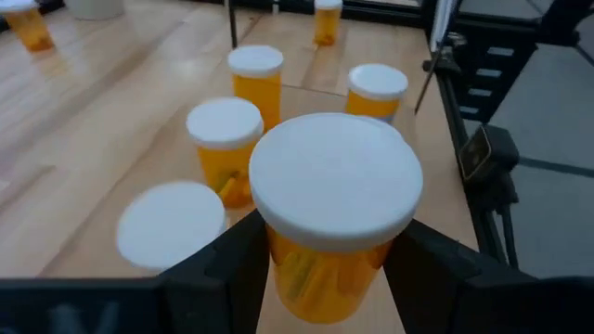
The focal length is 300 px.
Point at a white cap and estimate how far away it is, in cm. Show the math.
Pixel: (337, 174)
Opposite edges: (251, 182), (421, 182)
Size in pixels = 421 - 251 = 170 px
True size: about 4.4 cm
Depth = focal length * true size / size in pixels = 300 * 4.4 / 170 = 7.8 cm
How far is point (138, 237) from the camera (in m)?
0.13
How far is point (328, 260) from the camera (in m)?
0.07
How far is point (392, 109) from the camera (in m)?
0.23
